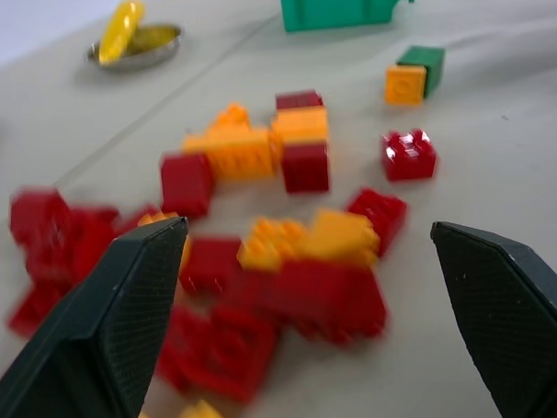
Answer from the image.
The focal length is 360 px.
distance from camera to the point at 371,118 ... 31 cm
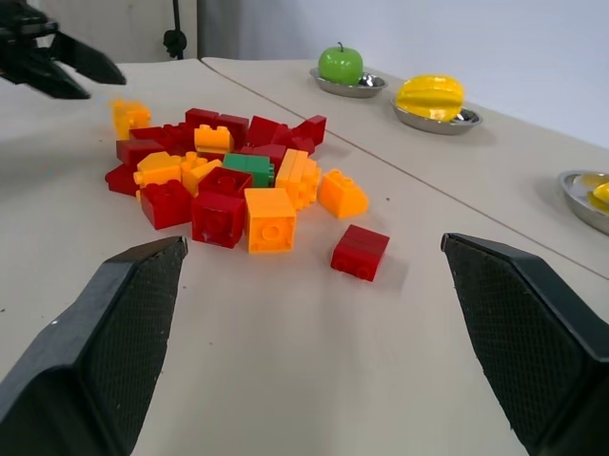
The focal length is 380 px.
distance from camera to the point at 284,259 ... 26 cm
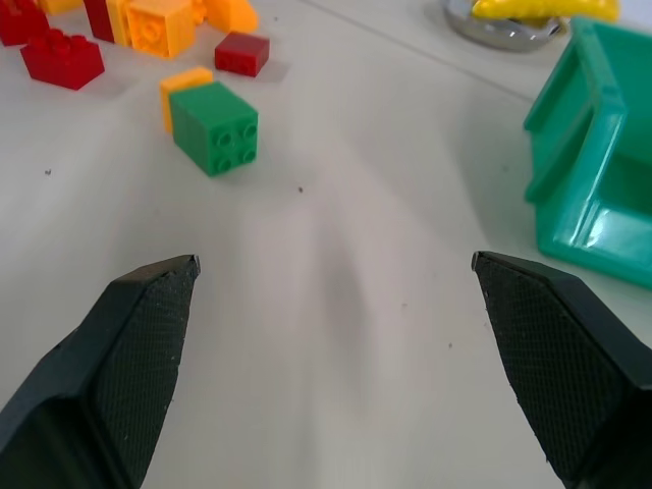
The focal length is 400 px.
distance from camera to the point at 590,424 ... 6 cm
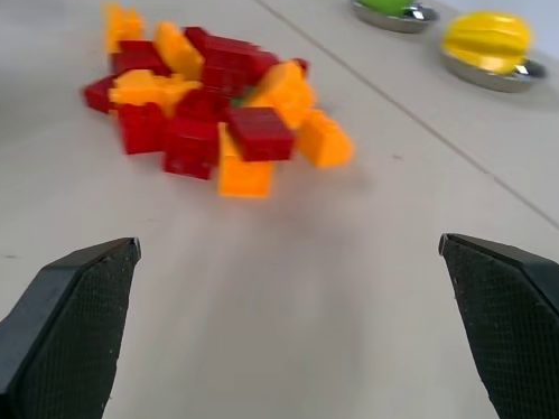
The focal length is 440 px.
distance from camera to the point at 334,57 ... 50 cm
